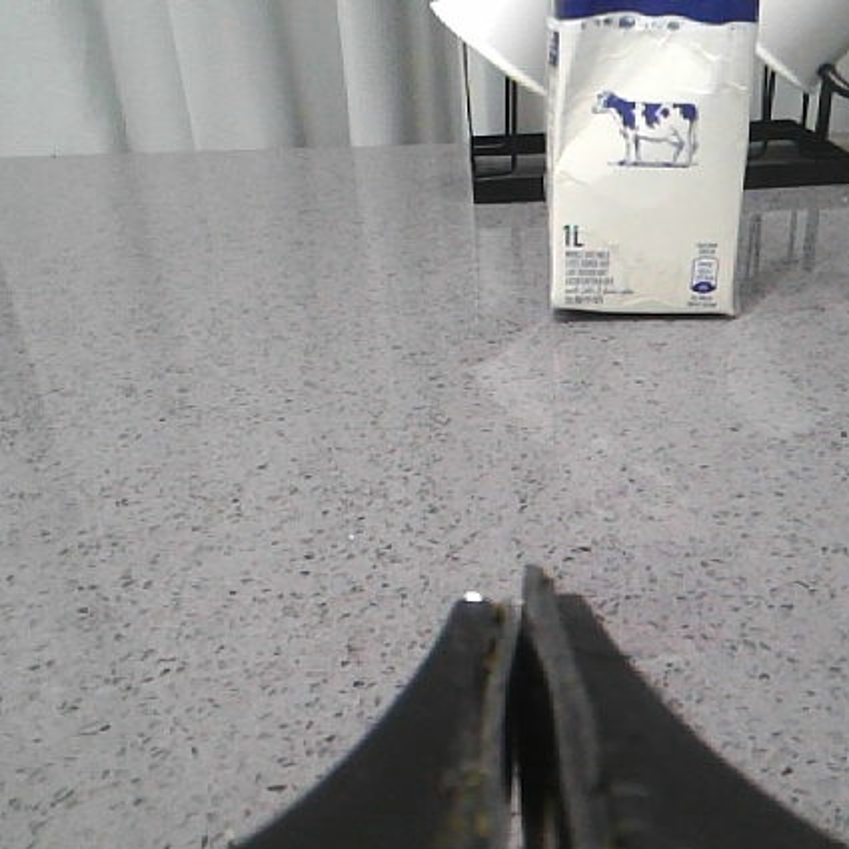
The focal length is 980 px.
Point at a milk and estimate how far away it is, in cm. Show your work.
Pixel: (646, 74)
Opposite edges: (548, 156), (746, 156)
Apparent span = 746 - 548 = 198 px
Actual span ≈ 7.2 cm
Distance = focal length × actual span / apparent span = 980 × 7.2 / 198 = 35.6 cm
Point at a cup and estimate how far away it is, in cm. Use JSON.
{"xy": [806, 34], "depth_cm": 51.9}
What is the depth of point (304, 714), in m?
0.206
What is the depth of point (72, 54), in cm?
70.9
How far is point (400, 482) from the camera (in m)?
0.289
